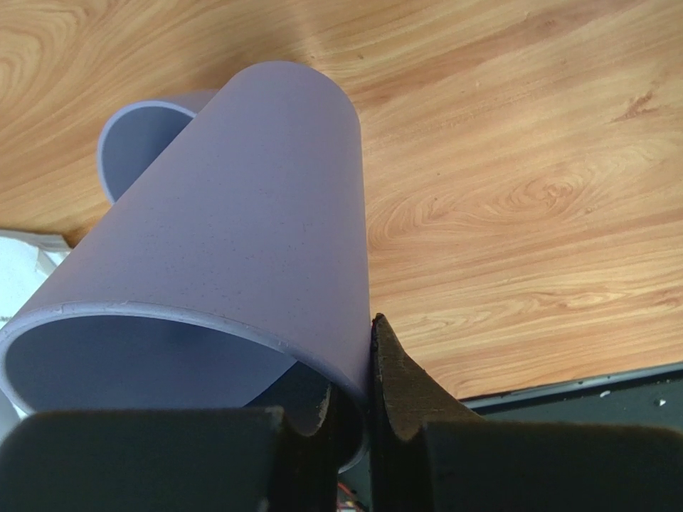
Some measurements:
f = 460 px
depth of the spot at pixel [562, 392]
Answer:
376 mm
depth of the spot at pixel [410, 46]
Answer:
278 mm
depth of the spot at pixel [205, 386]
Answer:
146 mm
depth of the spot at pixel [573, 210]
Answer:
304 mm
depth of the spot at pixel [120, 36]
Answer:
311 mm
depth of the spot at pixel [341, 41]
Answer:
284 mm
